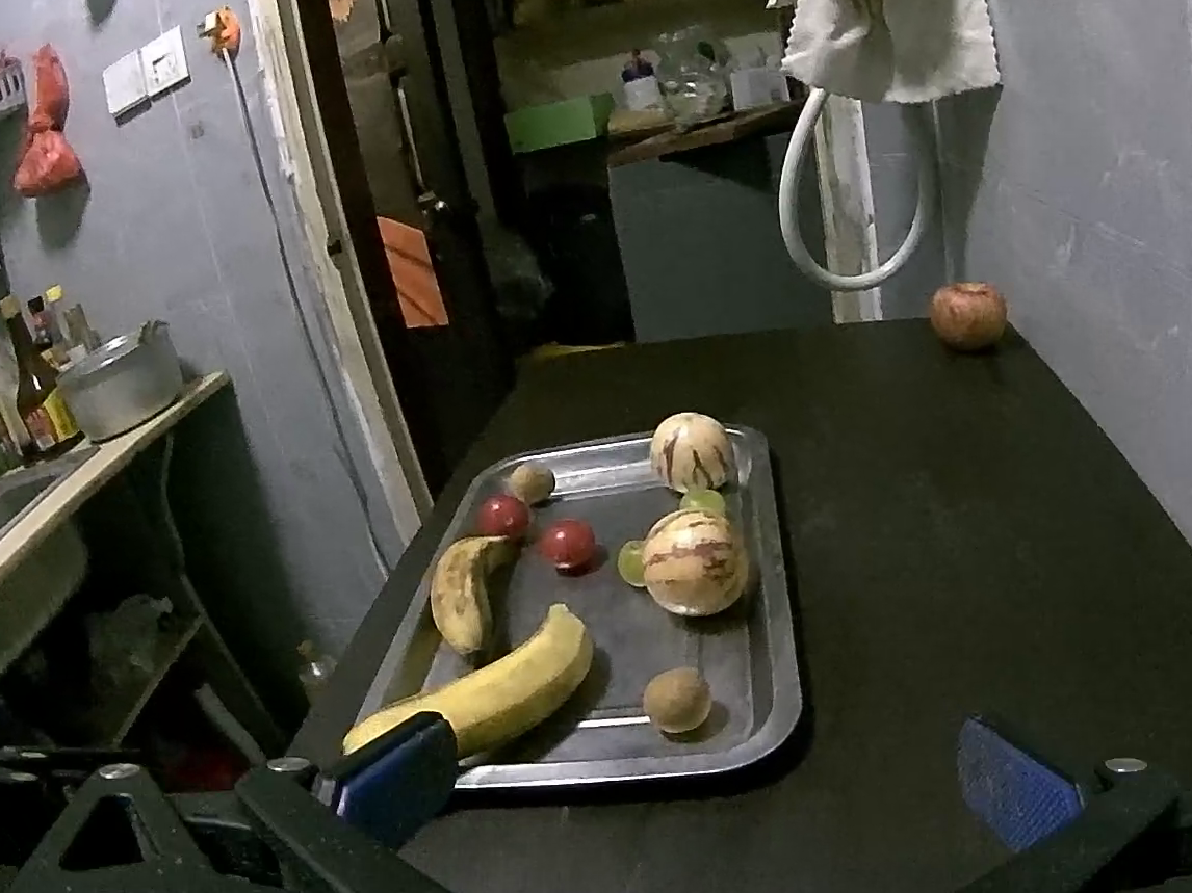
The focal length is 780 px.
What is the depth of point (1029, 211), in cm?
58.1
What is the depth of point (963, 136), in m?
0.730
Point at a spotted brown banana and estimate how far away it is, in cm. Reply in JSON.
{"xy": [466, 592], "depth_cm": 38.9}
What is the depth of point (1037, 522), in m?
0.419
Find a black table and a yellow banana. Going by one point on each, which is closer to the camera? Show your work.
Black table: at (1010, 545), depth ≈ 40.4 cm
Yellow banana: at (499, 690), depth ≈ 31.6 cm
Compare the depths: 31.6 < 40.4
Closer: yellow banana
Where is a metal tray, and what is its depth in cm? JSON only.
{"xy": [786, 649], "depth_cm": 34.3}
